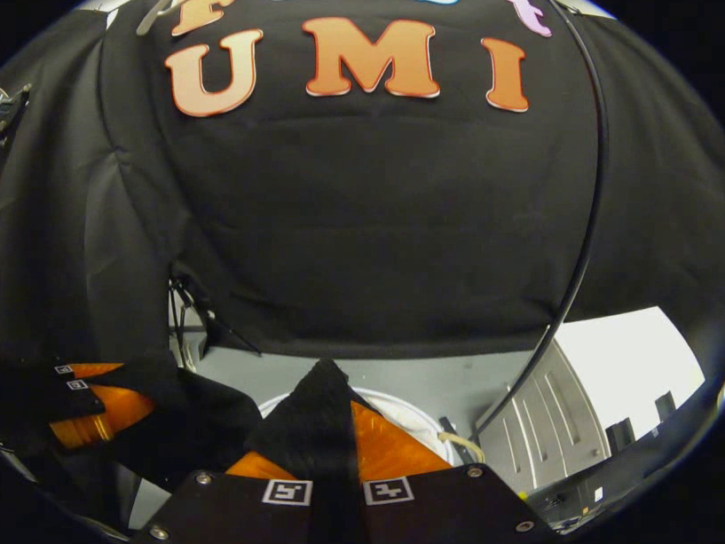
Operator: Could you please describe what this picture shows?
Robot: A wide-angle view from a gripper with black and orange fingers shows a grey surface with a round white-rimmed object and a metallic panel, in front of a black cloth backdrop decorated with colourful letters.
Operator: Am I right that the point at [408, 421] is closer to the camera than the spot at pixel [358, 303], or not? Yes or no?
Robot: yes
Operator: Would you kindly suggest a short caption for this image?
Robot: Gripper facing a black lettered backdrop
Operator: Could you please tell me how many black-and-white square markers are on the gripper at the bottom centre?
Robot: There are two square markers on it.
